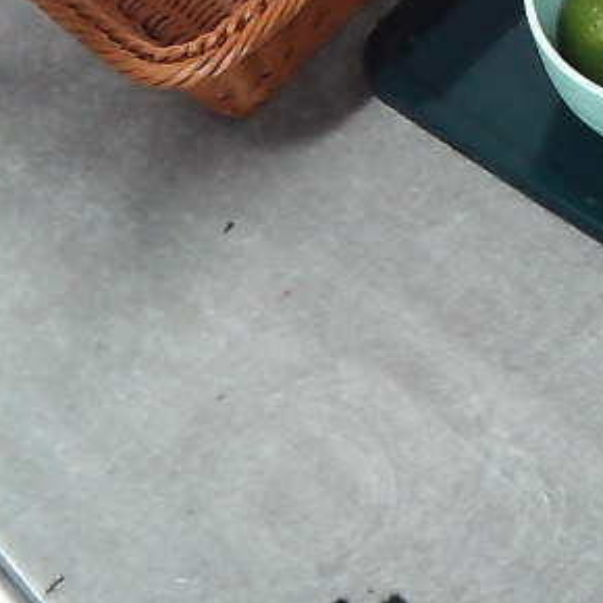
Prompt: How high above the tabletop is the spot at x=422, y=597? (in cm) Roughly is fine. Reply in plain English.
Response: It's 0 centimetres up.

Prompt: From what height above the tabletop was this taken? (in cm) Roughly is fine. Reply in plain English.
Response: It's 31 centimetres up.

